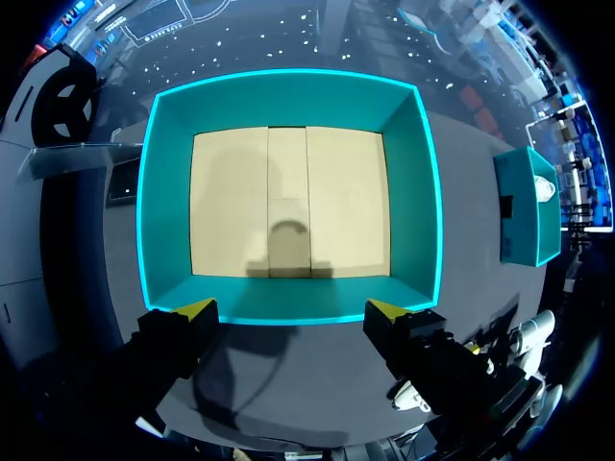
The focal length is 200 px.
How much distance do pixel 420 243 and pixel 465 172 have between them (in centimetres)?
29.3

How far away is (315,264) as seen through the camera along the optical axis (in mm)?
332

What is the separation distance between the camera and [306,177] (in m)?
0.331

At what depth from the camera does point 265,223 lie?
1.081 ft

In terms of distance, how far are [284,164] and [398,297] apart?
268 millimetres

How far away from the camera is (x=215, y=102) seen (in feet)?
0.786

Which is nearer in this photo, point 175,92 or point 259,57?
point 175,92

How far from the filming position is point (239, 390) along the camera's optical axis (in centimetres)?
33.8

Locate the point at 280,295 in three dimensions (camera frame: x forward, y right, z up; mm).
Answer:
(261, -25, -88)

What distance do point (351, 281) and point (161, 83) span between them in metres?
0.634

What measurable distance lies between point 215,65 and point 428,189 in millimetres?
503

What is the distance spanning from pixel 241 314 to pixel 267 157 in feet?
0.813

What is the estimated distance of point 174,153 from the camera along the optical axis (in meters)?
0.264

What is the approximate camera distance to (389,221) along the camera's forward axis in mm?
336

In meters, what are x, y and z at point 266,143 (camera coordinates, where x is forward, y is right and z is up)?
(0.327, -0.056, 0.148)

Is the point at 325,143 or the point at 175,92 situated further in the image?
the point at 325,143

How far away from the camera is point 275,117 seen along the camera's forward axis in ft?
0.980

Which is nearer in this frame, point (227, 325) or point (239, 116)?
point (239, 116)

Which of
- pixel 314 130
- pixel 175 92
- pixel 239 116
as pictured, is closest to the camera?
pixel 175 92

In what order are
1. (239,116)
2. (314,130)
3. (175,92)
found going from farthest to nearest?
(314,130)
(239,116)
(175,92)

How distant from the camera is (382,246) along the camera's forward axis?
1.101ft

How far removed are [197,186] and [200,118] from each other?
0.399 feet

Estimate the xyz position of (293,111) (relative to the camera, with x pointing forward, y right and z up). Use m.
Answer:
(0.283, -0.009, 0.185)
